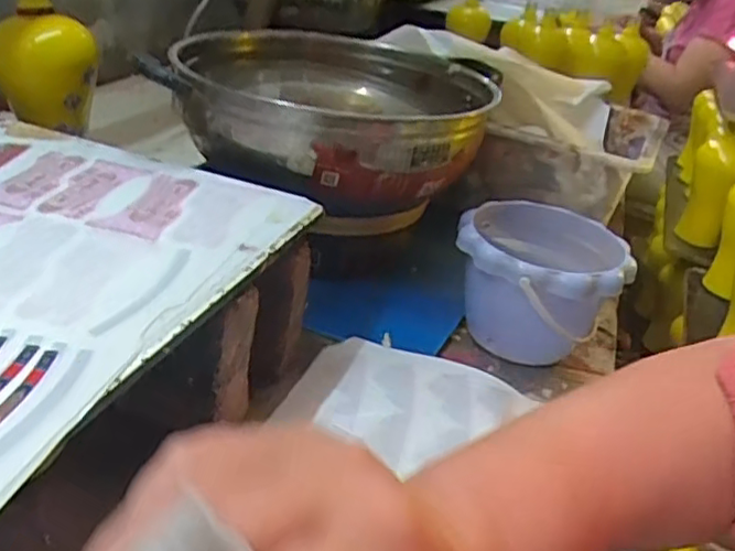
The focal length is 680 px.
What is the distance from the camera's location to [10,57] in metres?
0.661

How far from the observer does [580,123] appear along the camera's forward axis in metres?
1.066

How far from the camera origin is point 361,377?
0.582 m

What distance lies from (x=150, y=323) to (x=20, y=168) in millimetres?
253

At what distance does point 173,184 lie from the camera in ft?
1.833

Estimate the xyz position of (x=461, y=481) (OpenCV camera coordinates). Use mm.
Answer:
(33, 73, 243)

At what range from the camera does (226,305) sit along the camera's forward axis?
1.447 feet

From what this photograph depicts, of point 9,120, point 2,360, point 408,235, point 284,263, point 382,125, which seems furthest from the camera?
point 408,235

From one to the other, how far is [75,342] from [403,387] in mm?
283

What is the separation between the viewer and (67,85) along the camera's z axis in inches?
27.09

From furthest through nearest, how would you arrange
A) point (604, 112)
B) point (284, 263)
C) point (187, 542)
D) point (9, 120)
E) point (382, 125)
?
point (604, 112)
point (9, 120)
point (382, 125)
point (284, 263)
point (187, 542)

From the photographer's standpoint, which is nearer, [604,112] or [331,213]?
[331,213]

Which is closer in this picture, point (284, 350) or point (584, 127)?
point (284, 350)

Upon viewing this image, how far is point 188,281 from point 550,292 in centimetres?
29.5

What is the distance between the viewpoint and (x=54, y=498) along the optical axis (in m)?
0.437

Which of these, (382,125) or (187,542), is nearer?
(187,542)

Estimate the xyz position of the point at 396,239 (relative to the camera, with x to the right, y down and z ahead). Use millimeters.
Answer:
(31, -38, 732)

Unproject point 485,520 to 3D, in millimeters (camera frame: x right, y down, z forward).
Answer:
(39, 81, 227)

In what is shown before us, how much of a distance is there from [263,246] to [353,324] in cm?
19.3

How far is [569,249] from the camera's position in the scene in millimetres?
684

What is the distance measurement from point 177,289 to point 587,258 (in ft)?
1.423

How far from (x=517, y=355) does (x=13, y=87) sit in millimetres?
559

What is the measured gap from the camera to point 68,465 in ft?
1.476
